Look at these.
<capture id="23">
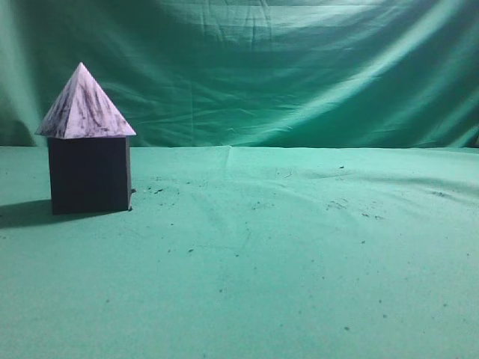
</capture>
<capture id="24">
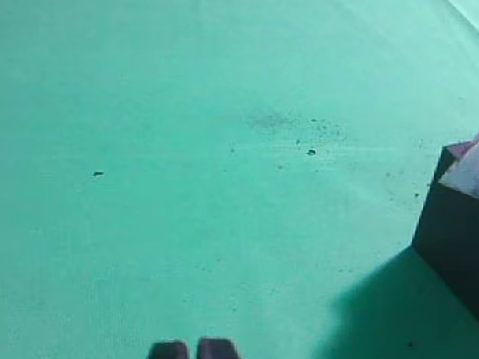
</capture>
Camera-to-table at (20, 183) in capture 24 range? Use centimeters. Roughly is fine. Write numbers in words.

thirty-seven centimetres

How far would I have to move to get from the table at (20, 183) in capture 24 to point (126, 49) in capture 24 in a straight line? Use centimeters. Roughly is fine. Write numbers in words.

eighteen centimetres

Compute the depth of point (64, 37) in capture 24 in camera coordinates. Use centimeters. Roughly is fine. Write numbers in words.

fifty-two centimetres

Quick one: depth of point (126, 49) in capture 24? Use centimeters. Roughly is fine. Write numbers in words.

fifty-two centimetres

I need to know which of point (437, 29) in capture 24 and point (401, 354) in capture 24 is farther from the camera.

point (437, 29) in capture 24

